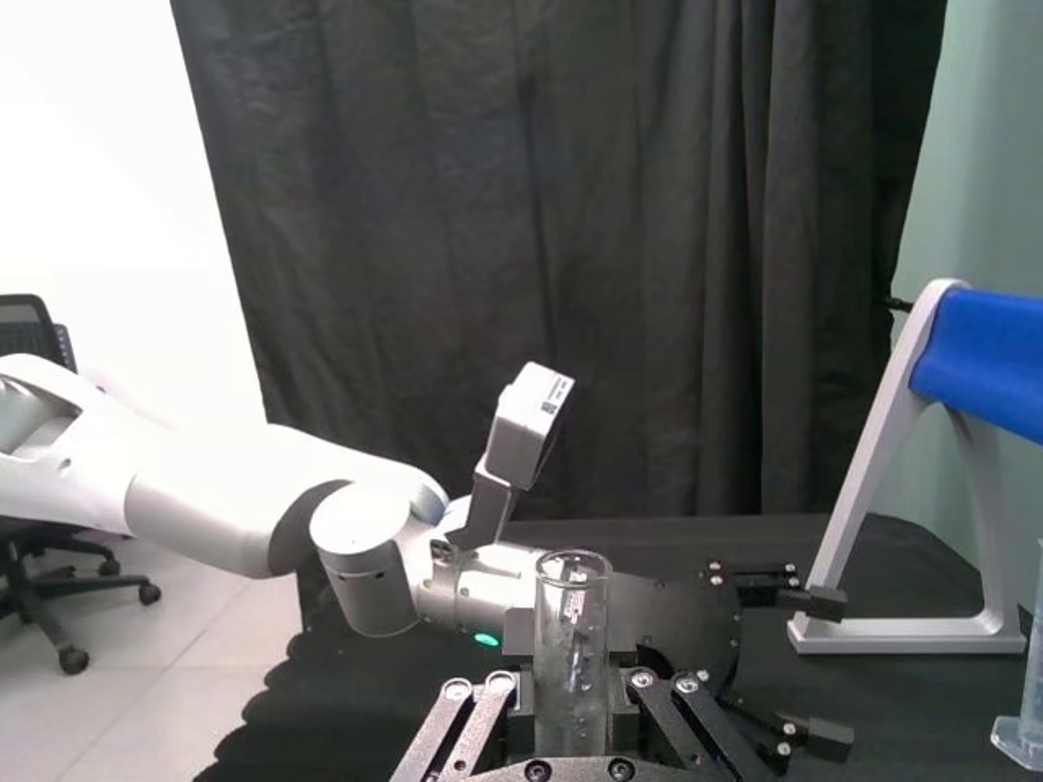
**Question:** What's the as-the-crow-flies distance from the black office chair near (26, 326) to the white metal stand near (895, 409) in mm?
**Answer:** roughly 2263 mm

